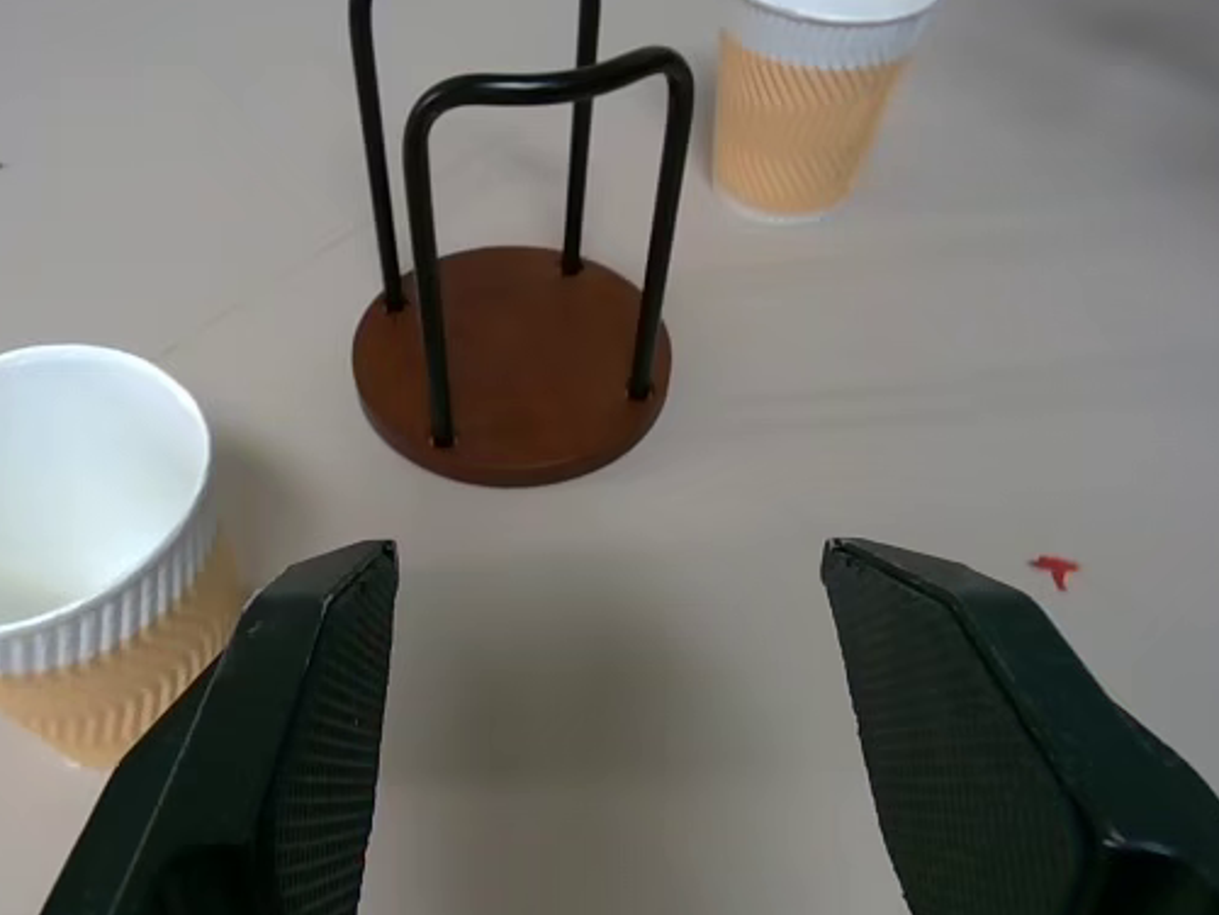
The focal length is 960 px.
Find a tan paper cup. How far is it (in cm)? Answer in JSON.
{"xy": [791, 122], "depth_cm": 33.5}
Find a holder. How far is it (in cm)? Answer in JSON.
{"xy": [534, 395], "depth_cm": 30.9}
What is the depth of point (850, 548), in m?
0.103
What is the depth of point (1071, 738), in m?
0.065
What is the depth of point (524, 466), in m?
0.290
